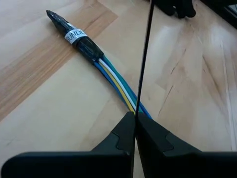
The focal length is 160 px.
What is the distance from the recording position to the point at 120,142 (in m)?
0.064

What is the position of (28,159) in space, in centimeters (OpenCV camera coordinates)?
(-1.9, 1.5, 3.5)

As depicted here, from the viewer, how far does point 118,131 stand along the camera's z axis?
7.4 cm

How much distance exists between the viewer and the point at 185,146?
6.0cm

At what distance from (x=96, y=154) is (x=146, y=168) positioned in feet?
0.183

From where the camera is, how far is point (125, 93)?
0.480 feet

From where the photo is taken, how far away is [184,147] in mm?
60

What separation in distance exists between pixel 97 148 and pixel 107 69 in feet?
0.326

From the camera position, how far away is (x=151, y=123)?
85 millimetres

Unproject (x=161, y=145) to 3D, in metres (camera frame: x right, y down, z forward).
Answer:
(0.017, 0.022, 0.061)

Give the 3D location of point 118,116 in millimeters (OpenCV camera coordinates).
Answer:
(0, 24, 141)

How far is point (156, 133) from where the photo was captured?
0.235 ft

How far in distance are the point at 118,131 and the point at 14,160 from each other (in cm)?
4.6

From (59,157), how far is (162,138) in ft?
0.150

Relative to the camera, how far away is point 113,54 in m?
0.177

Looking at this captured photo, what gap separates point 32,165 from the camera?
35 millimetres
